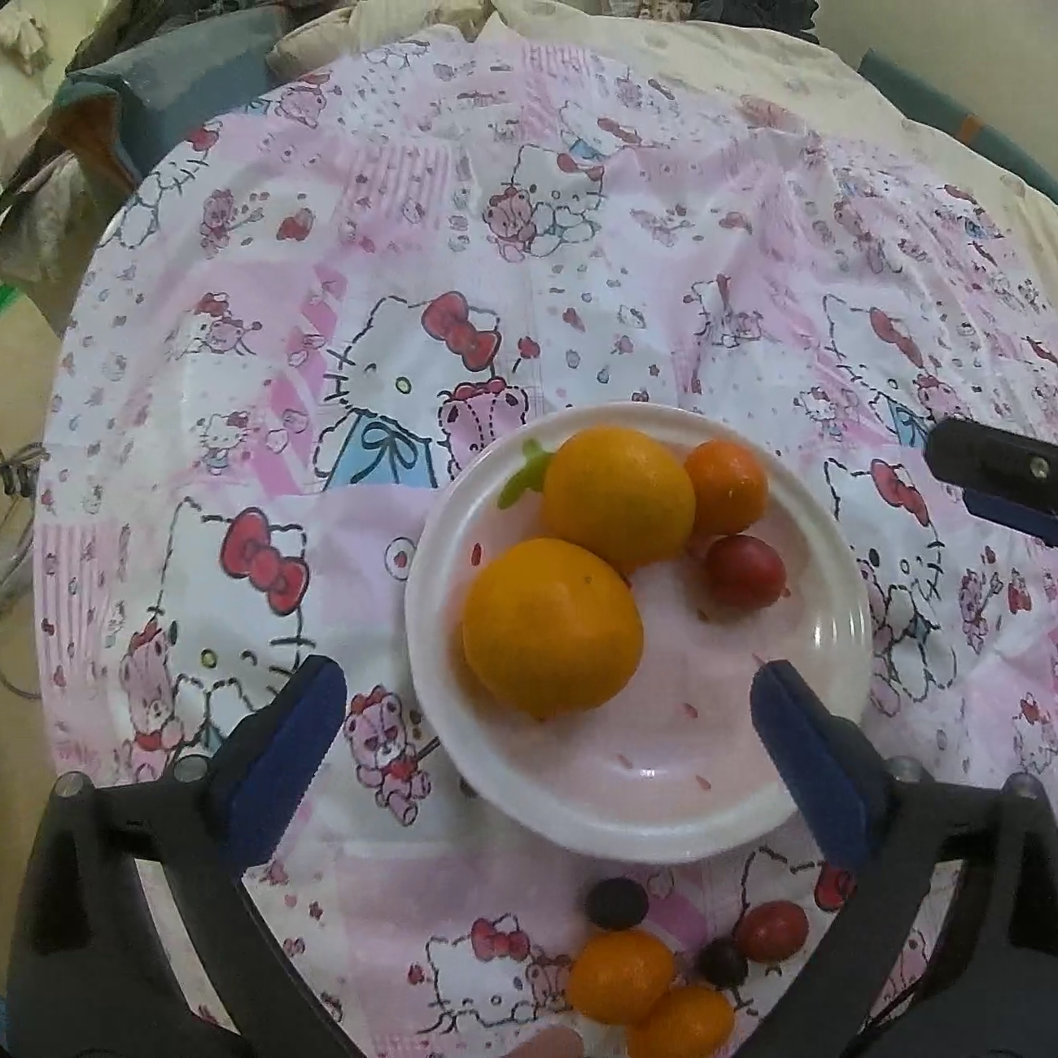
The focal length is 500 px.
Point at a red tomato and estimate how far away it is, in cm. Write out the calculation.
Pixel: (745, 570)
Edge pixels: (745, 535), (745, 608)
Size in the image = 608 - 535 = 73 px
True size ~ 3.1 cm
Distance = focal length * true size / size in the image = 500 * 3.1 / 73 = 21.2 cm
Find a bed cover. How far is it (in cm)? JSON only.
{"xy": [898, 291], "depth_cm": 31.8}
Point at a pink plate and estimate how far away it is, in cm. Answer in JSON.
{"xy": [667, 773], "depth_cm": 17.7}
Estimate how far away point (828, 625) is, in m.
0.200
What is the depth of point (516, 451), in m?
0.216
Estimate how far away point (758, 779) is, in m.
0.167
